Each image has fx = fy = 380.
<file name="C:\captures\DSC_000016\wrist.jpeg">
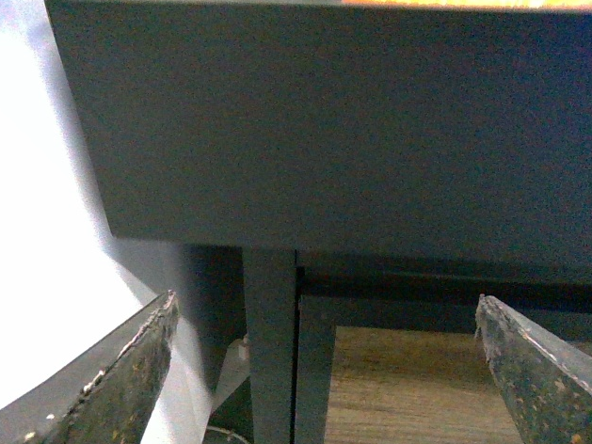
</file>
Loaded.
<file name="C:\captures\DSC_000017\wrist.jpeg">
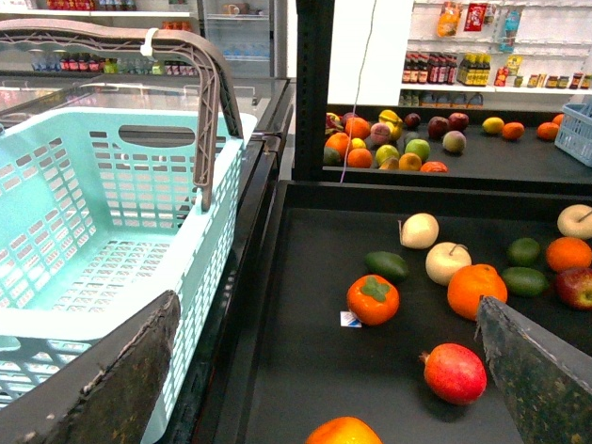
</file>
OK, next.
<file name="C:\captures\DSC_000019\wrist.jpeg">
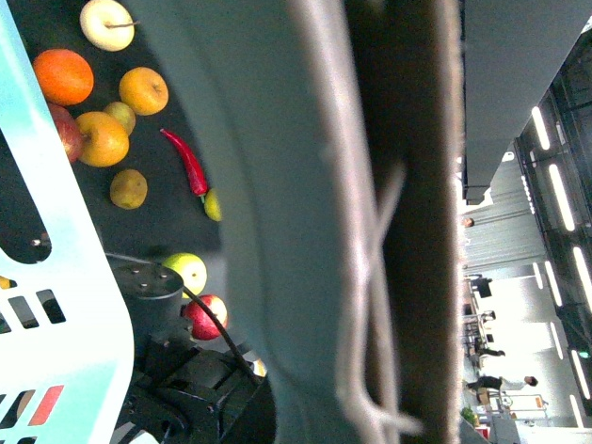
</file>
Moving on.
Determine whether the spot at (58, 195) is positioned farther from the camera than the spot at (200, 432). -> No.
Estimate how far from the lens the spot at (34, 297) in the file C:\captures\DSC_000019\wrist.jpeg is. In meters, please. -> Roughly 0.198m.
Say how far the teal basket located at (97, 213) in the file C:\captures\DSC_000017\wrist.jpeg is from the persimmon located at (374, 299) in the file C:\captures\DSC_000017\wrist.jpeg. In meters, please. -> Just about 0.450m.
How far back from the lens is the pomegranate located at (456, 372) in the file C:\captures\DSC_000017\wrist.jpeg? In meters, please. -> The camera is 0.496m from the pomegranate located at (456, 372) in the file C:\captures\DSC_000017\wrist.jpeg.
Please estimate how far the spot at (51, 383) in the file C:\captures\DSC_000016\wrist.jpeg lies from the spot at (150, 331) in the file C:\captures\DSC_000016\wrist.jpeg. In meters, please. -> It comes to 0.021m.
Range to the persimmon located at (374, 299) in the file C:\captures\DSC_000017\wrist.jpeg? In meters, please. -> The persimmon located at (374, 299) in the file C:\captures\DSC_000017\wrist.jpeg sits about 0.619m away.
